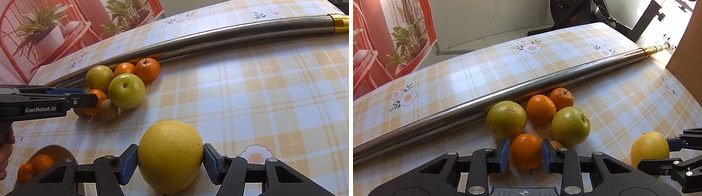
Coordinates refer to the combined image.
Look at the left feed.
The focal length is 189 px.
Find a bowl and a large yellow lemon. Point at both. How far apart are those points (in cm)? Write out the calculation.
Bowl: pixel (56, 151), depth ≈ 22.6 cm
Large yellow lemon: pixel (171, 155), depth ≈ 11.4 cm
Difference across the image ≈ 16.6 cm
Depth difference = 22.6 - 11.4 = 11.2 cm
Total distance = √(difference across the image² + depth difference²) = √(16.6² + 11.2²) = 20.0 cm
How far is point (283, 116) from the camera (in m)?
0.164
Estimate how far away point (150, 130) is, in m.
0.130
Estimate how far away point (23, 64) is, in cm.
61.5
